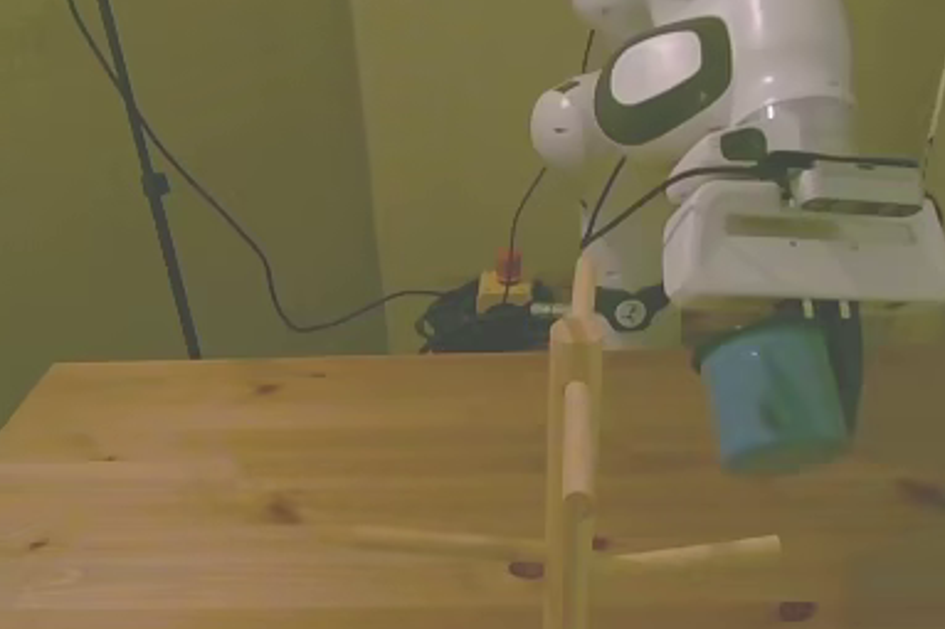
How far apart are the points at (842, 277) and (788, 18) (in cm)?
17.5
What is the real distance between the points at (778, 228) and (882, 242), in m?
0.08
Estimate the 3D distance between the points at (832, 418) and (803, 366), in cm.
4.1
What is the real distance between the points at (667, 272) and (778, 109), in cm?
12.7
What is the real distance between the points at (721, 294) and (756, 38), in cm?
17.3
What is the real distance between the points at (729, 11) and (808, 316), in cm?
22.2
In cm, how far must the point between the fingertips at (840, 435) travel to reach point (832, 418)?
1.6
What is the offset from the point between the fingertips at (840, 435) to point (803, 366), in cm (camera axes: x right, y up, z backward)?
-2.0, 4.5, -1.0
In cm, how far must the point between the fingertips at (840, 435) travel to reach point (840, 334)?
6.5
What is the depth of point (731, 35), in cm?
66.2
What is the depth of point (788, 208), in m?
0.64
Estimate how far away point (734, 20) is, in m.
0.66
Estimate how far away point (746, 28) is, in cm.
65.2
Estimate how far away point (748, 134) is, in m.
0.62
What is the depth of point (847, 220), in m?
0.64
